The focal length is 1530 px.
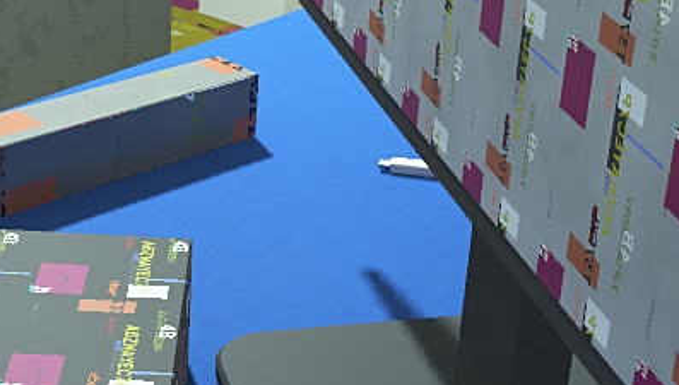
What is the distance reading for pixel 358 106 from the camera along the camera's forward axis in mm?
1005

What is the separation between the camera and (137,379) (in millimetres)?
572

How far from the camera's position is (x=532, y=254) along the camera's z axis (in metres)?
0.541

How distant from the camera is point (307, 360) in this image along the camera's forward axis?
69.4 centimetres

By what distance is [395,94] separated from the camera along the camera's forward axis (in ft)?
2.228

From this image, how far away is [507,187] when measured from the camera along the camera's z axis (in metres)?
0.560

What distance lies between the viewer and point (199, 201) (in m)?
0.859

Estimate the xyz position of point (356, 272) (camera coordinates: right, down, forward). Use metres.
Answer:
(0.009, 0.042, 0.795)

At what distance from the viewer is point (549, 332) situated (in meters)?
0.589

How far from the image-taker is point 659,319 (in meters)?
0.452
